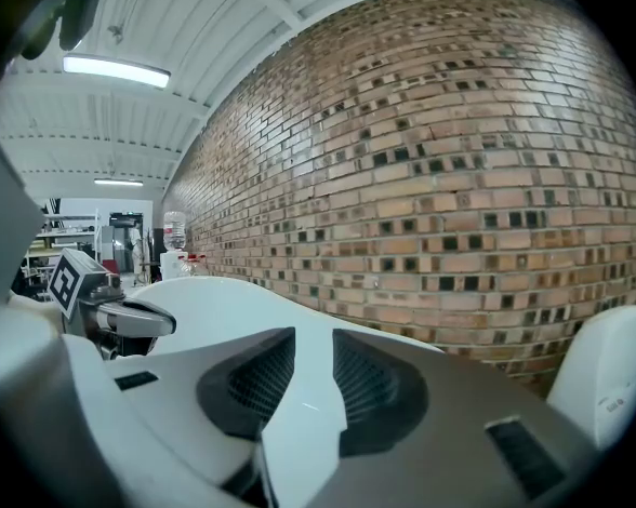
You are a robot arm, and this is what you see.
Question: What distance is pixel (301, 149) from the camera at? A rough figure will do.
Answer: The depth is 26 in.

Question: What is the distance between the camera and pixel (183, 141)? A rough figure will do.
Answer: Roughly 71 in.

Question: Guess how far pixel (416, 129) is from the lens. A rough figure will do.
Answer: I'd say 16 in.

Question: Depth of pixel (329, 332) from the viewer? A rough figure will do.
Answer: 23 in.

